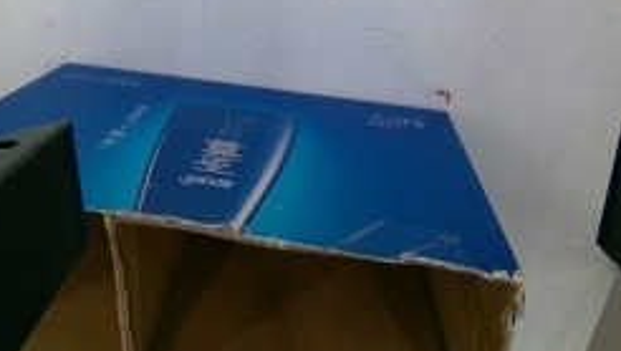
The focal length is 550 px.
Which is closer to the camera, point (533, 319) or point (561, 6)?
point (561, 6)

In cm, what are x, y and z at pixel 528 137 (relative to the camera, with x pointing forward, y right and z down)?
(35.7, 14.1, -2.5)

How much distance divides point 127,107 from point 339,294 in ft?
0.527

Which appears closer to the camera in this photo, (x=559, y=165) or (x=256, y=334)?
(x=256, y=334)

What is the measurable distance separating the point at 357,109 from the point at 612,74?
0.158m

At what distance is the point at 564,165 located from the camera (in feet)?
1.199

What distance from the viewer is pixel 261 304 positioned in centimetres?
31.2

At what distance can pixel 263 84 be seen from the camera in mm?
344

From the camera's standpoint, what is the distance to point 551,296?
1.368 feet

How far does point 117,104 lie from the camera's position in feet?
0.948

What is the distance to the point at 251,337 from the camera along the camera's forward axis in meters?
0.290

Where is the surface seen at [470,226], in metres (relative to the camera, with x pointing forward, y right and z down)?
(0.227, 0.065, 0.020)

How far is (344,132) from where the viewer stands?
297 mm

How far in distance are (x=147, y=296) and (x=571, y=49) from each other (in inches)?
10.98

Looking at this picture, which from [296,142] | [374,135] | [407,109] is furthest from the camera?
[407,109]

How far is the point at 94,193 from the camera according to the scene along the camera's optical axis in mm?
210

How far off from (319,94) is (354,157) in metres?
0.087

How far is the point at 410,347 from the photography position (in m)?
0.298

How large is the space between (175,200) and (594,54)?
0.872ft

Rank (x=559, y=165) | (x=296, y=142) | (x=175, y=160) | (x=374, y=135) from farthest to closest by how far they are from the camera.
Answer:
1. (x=559, y=165)
2. (x=374, y=135)
3. (x=296, y=142)
4. (x=175, y=160)

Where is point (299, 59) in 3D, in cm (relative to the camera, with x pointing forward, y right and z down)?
(33.5, -0.7, -7.2)

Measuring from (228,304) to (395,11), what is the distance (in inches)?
7.63

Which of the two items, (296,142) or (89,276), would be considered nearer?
(296,142)
